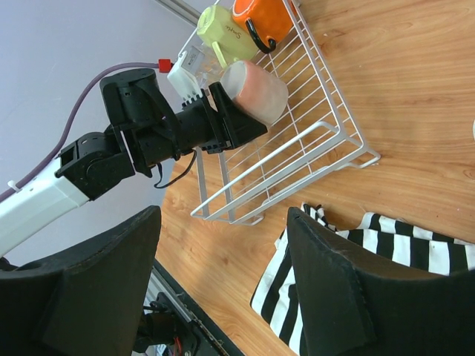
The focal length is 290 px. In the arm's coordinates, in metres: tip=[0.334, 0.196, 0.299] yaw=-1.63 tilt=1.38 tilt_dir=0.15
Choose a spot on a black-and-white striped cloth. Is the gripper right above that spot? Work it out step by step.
Black-and-white striped cloth: at (413, 246)
Spot straight below the gripper: (415, 263)
Offset right in the image ≈ 0.005 m
Offset up in the image ≈ 0.015 m
Image right, in the arm's axes = (cos(yaw), sin(yaw)) = (cos(-1.63), sin(-1.63)) = (-0.059, -0.998)
Image up, in the arm's axes = (-sin(yaw), cos(yaw)) = (0.998, -0.059)
Move = offset right * image right + offset up * image up = 0.005 * (-0.059, -0.998) + 0.015 * (0.998, -0.059) = (0.015, -0.006) m
New position = tip + move = (0.334, 0.196) + (0.015, -0.006) = (0.349, 0.190) m
Distance to move = sqrt(0.015^2 + (-0.006)^2) = 0.016 m
Lined up (within 0.02 m)? 0.016 < 0.02, so yes
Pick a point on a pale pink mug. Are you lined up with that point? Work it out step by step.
Pale pink mug: at (256, 90)
Spot straight below the gripper: (415, 263)
Offset right in the image ≈ -0.125 m
Offset up in the image ≈ 0.255 m
Image right, in the arm's axes = (cos(yaw), sin(yaw)) = (cos(-1.63), sin(-1.63)) = (-0.059, -0.998)
Image up, in the arm's axes = (-sin(yaw), cos(yaw)) = (0.998, -0.059)
Move = offset right * image right + offset up * image up = -0.125 * (-0.059, -0.998) + 0.255 * (0.998, -0.059) = (0.262, 0.110) m
New position = tip + move = (0.334, 0.196) + (0.262, 0.110) = (0.596, 0.306) m
Distance to move = sqrt(0.262^2 + 0.110^2) = 0.284 m
Lined up (within 0.02 m)? 0.284 >= 0.02, so no
